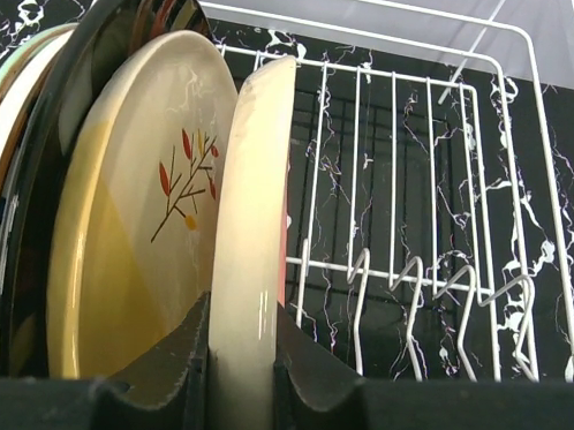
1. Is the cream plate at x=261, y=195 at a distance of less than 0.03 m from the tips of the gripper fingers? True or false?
false
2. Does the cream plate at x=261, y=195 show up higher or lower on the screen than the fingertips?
higher
